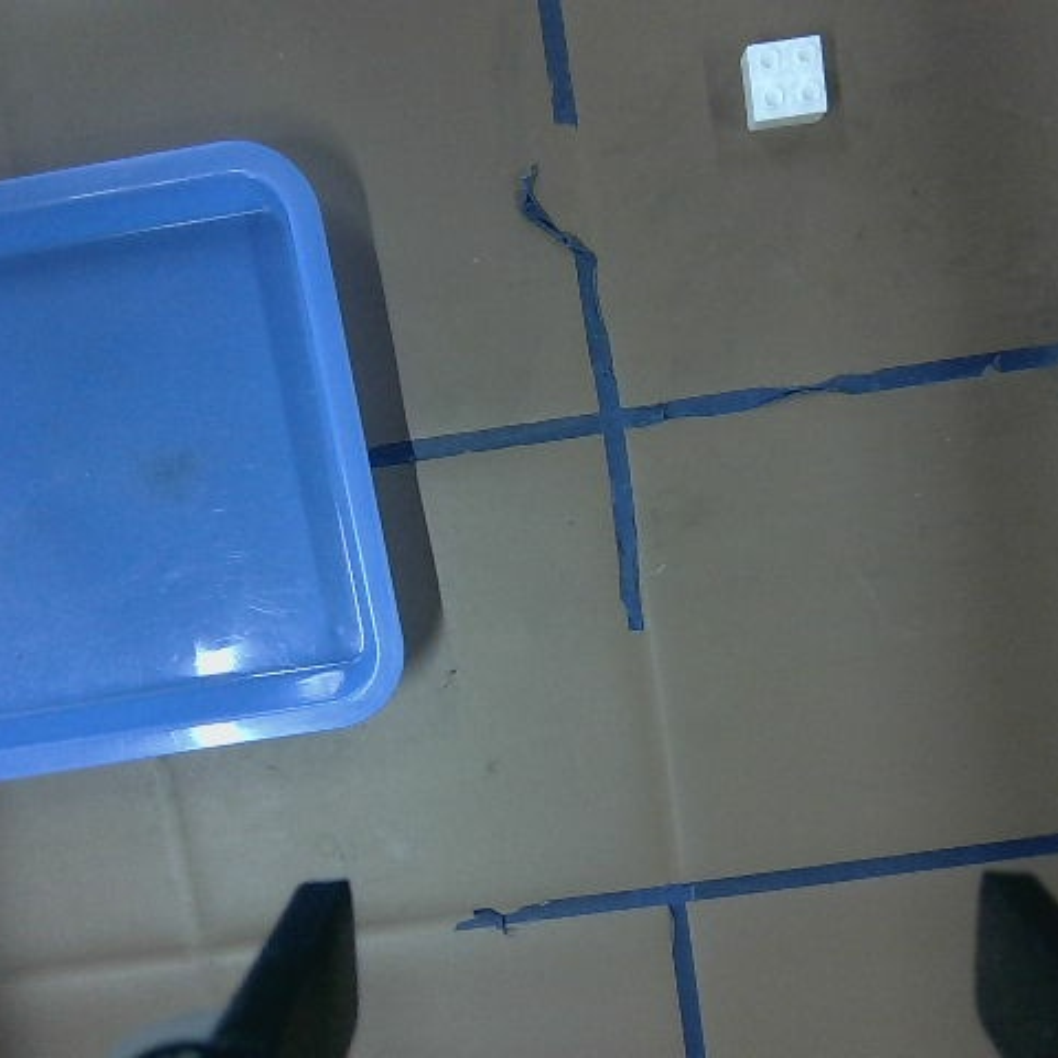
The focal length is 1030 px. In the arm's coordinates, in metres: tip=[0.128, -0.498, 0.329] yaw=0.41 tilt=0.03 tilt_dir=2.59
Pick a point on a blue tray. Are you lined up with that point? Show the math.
Blue tray: at (131, 563)
Spot straight below the gripper: (625, 591)
Gap right in the picture: about -0.238 m
Gap up in the picture: about 0.019 m
Picture right, in the arm's axes = (cos(yaw), sin(yaw)) = (cos(0.41), sin(0.41)) = (0.917, 0.399)
Picture up, in the arm's axes = (-sin(yaw), cos(yaw)) = (-0.399, 0.917)
Move = gap right * picture right + gap up * picture up = -0.238 * (0.917, 0.399) + 0.019 * (-0.399, 0.917) = (-0.226, -0.078) m
New position = tip + move = (0.128, -0.498) + (-0.226, -0.078) = (-0.098, -0.576) m
Distance to move = sqrt((-0.226)^2 + (-0.078)^2) = 0.239 m
Lined up (within 0.02 m)? 0.239 >= 0.02, so no
